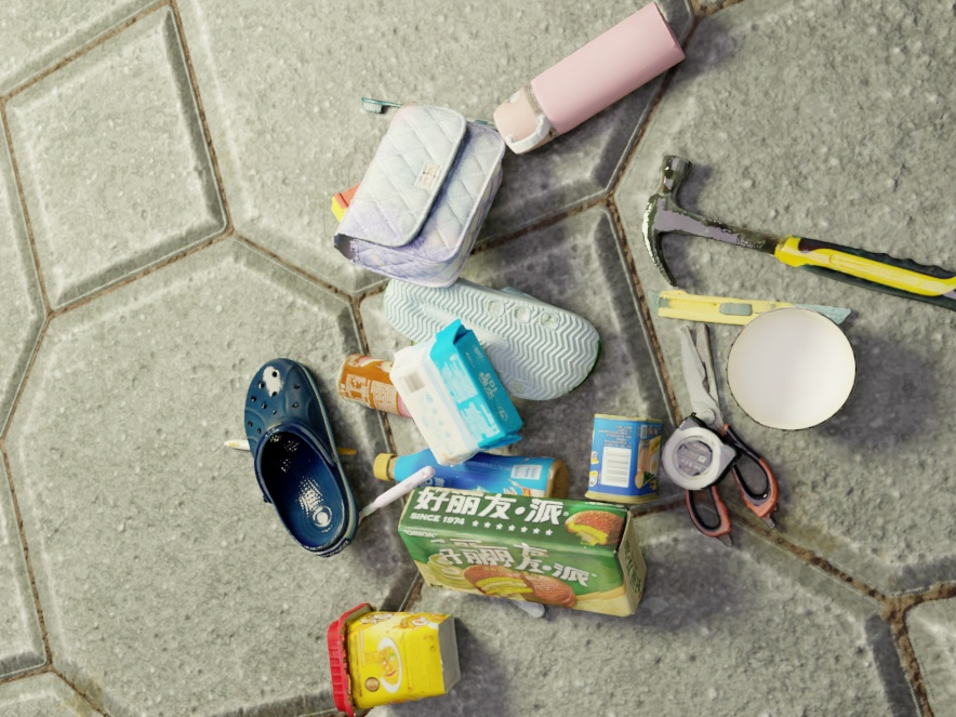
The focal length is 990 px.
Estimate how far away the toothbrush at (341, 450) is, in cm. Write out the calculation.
Edges: (223, 444), (356, 450)
Actual size across the line of sight ≈ 16.3 cm
Size in pixels = √((356 − 223)² + (450 − 444)²) = 133 px
Depth = focal length × actual size / size in pixels = 990 × 16.3 / 133 = 121.3 cm
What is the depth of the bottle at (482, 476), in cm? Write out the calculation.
Edges: (372, 463), (568, 478)
Actual size across the line of sight ≈ 21.5 cm
Size in pixels = √((568 − 372)² + (478 − 463)²) = 197 px
Depth = focal length × actual size / size in pixels = 990 × 21.5 / 197 = 108.0 cm
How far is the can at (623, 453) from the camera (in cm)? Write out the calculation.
Edges: (626, 416), (618, 503)
Actual size across the line of sight ≈ 8.7 cm
Size in pixels = √((626 − 618)² + (503 − 416)²) = 87 px
Depth = focal length × actual size / size in pixels = 990 × 8.7 / 87 = 99.0 cm
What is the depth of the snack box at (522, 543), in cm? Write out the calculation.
Edges: (397, 530), (646, 566)
Actual size across the line of sight ≈ 26.2 cm
Size in pixels = √((646 − 397)² + (566 − 530)²) = 252 px
Depth = focal length × actual size / size in pixels = 990 × 26.2 / 252 = 102.9 cm
